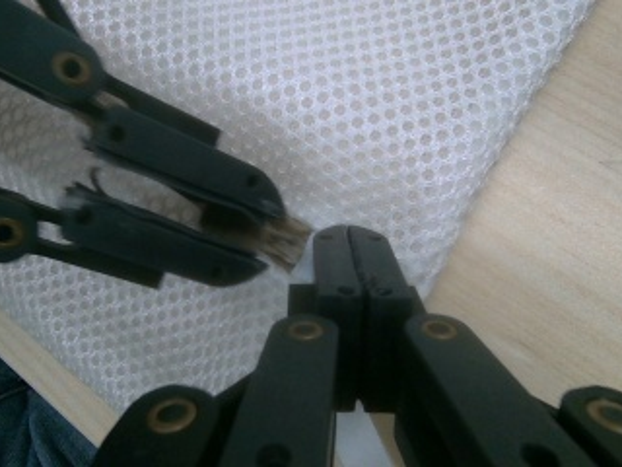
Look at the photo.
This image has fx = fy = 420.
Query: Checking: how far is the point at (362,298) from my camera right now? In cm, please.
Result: Roughly 7.0 cm.
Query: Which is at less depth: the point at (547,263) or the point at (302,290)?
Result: The point at (302,290).
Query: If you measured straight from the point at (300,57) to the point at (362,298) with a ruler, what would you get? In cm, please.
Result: Roughly 7.9 cm.
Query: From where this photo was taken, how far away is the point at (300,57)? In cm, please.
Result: Roughly 11.9 cm.
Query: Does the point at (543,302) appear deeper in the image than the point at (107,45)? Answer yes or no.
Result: No.
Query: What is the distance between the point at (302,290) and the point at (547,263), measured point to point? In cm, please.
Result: Roughly 6.7 cm.
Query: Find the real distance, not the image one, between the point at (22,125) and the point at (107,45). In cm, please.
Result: Roughly 3.9 cm.
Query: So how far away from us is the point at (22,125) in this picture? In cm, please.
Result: Roughly 13.5 cm.
